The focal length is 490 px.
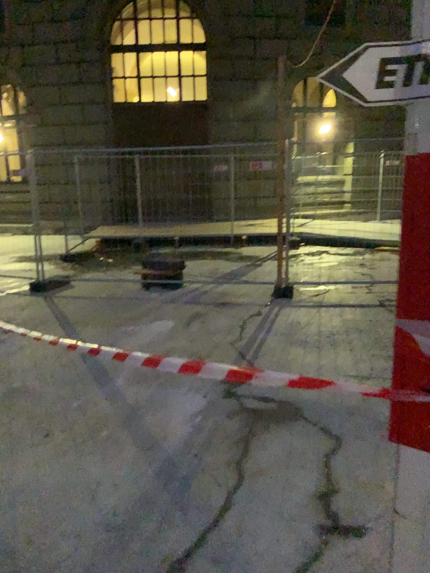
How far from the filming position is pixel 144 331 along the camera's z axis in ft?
16.1

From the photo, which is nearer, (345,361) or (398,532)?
(398,532)

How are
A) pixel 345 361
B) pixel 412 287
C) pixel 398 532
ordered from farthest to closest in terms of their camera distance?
1. pixel 345 361
2. pixel 398 532
3. pixel 412 287

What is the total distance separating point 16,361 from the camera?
431 centimetres

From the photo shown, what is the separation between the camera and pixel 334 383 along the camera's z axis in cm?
362

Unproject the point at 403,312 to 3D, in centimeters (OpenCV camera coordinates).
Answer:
(31, 4, 81)

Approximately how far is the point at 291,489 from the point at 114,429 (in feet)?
3.88

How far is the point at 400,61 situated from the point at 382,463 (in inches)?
87.9

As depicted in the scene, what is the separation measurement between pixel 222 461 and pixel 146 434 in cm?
56

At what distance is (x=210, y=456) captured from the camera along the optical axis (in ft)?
8.88

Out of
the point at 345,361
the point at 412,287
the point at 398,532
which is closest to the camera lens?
the point at 412,287

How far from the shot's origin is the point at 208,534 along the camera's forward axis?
2107mm

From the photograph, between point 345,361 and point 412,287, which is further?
point 345,361

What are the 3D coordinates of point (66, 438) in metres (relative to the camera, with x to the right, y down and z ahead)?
(-0.89, 0.91, 2.93)

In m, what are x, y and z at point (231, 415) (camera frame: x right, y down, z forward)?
(0.11, 0.85, 3.19)

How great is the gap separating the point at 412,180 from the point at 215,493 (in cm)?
204

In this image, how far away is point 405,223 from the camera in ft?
2.62

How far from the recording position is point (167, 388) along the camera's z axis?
3.68m

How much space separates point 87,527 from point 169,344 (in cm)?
249

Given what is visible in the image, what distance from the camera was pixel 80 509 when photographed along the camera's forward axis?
2278 mm

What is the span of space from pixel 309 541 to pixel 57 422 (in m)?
1.78

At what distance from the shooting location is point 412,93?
0.73 meters
